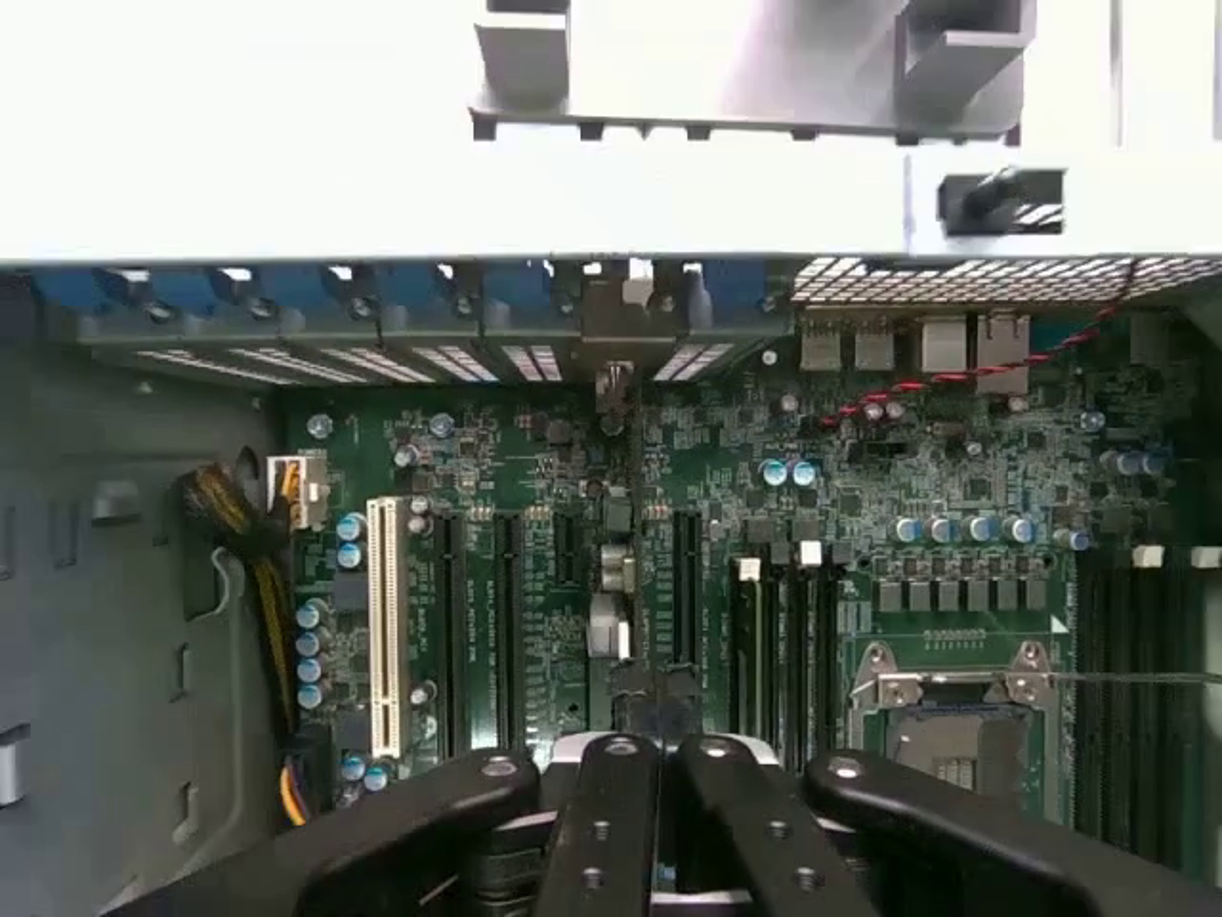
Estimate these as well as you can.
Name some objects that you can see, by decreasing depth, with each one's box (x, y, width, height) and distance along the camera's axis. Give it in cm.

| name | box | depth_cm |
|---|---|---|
| black memory slot | [810, 565, 30, 188] | 25.9 |
| blue capacitor | [1002, 516, 33, 28] | 25.8 |
| black memory slot | [435, 514, 35, 244] | 25.8 |
| black memory slot | [493, 514, 32, 235] | 25.7 |
| blue capacitor | [968, 516, 31, 27] | 25.6 |
| blue capacitor | [892, 518, 30, 26] | 25.6 |
| blue capacitor | [790, 460, 27, 27] | 25.6 |
| black memory slot | [783, 564, 30, 210] | 25.6 |
| blue capacitor | [760, 458, 29, 29] | 25.5 |
| blue capacitor | [363, 764, 27, 29] | 25.4 |
| blue capacitor | [340, 755, 27, 28] | 25.3 |
| blue capacitor | [334, 512, 33, 31] | 25.3 |
| blue capacitor | [336, 543, 27, 26] | 25.2 |
| black memory slot | [672, 510, 31, 153] | 25.2 |
| blue capacitor | [296, 684, 27, 27] | 25.2 |
| blue capacitor | [296, 657, 27, 27] | 25.2 |
| blue capacitor | [294, 598, 33, 31] | 25.2 |
| green motherboard | [284, 327, 917, 538] | 25.1 |
| blue capacitor | [294, 630, 27, 27] | 25.1 |
| white expansion slot | [367, 497, 42, 261] | 24.6 |

